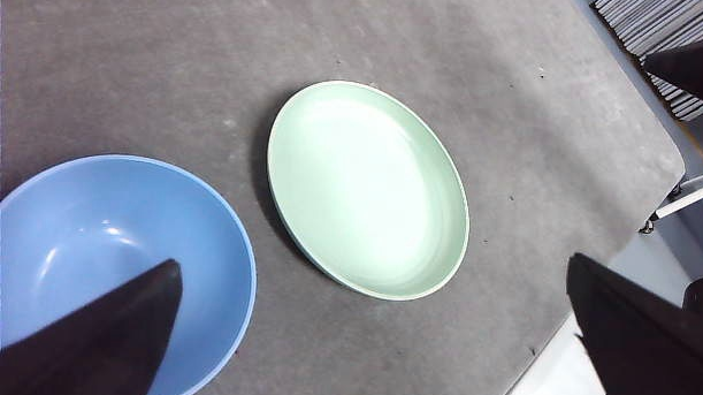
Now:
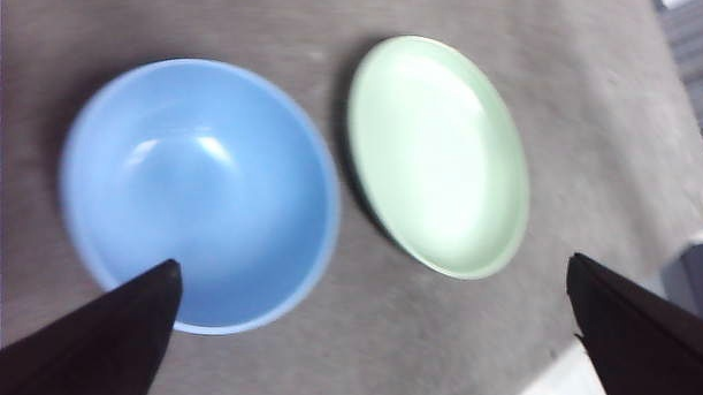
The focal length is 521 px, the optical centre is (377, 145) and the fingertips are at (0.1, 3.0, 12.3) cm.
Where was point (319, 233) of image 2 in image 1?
[244, 297]
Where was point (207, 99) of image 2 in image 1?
[110, 193]
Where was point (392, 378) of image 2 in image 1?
out of view
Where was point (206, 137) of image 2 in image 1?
[114, 231]
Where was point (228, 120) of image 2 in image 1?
[134, 208]
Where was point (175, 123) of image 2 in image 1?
[80, 224]
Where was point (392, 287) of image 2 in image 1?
[346, 326]
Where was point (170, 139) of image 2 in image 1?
[78, 241]
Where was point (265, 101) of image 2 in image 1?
[170, 182]
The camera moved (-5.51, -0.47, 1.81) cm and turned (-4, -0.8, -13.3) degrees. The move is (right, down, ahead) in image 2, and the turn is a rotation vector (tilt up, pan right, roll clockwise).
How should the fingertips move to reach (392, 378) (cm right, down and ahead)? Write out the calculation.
In image 1: out of view, so can't triangulate
Depth: about 35.8 cm
Right of the camera = (x - centre x) * depth / focal length = (392 - 377) * 35.8 / 521 = 1.0 cm
Down from the camera = (y - centre y) * depth / focal length = (378 - 145) * 35.8 / 521 = 16.0 cm
From the fingertips = (right, down, depth) - fingertips = (1.0, 16.0, 35.8) - (0.1, 3.0, 12.3) = (0.9, 13.0, 23.5) cm
If I closed now, would that point be between the fingertips? no
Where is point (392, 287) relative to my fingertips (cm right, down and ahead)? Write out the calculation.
In image 1: (346, 326)
Lens distortion: small
Corrected for the turn = (346, 326) rotated by (4, 0.8, 13.3) degrees = (318, 275)
Parallax in x = 318 - 392 = -74 px
Pixels from centre = 318 - 377 = -59 px
Depth = (focal length * move right - pixels from centre * move ahead) / parallax = (521 * (-5.51) - (-59) * 1.81) / (-74) = (-2870.71 - (-106.79)) / (-74) = -2763.92 / (-74) = 37.4 cm
Right of the camera = (x - centre x) * depth / focal length = (392 - 377) * 37.4 / 521 = 1.1 cm
Down from the camera = (y - centre y) * depth / focal length = (287 - 145) * 37.4 / 521 = 10.2 cm
From the fingertips = (right, down, depth) - fingertips = (1.1, 10.2, 37.4) - (0.1, 3.0, 12.3) = (1.0, 7.2, 25.1) cm
If I closed now, would that point be between the fingertips? no
